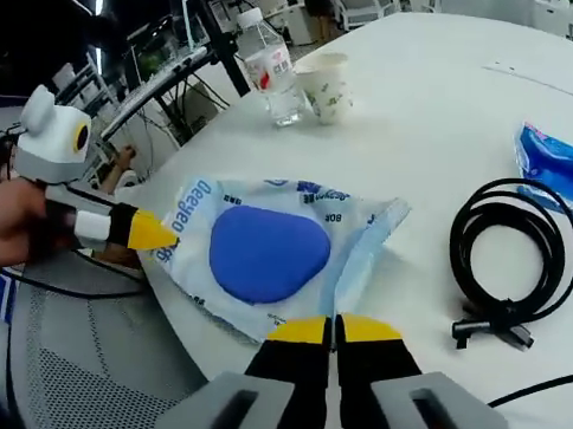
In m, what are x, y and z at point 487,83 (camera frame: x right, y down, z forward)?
(0.294, -0.200, 0.246)

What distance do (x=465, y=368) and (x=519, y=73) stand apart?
18.17 inches

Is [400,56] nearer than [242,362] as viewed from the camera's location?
No

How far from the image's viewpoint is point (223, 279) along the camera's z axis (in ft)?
0.625

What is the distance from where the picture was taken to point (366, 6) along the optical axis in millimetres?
1895

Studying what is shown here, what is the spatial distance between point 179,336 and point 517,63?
2.203 feet

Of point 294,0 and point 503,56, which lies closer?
point 503,56

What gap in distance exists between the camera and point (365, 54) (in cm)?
44.5

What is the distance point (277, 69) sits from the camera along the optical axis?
0.284m

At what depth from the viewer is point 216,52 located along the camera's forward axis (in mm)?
514

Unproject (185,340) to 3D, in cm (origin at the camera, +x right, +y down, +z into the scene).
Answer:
(-9.8, 11.6, 19.7)

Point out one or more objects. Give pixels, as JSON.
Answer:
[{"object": "coiled black cable", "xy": [513, 247]}, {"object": "small blue pack", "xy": [568, 173]}]

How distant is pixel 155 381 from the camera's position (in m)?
0.175

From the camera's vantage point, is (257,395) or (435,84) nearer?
(257,395)

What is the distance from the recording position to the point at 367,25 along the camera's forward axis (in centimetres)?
65.3

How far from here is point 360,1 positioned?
6.150 feet

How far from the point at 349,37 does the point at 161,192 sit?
66.0 centimetres

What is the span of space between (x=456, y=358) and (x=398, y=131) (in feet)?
0.774
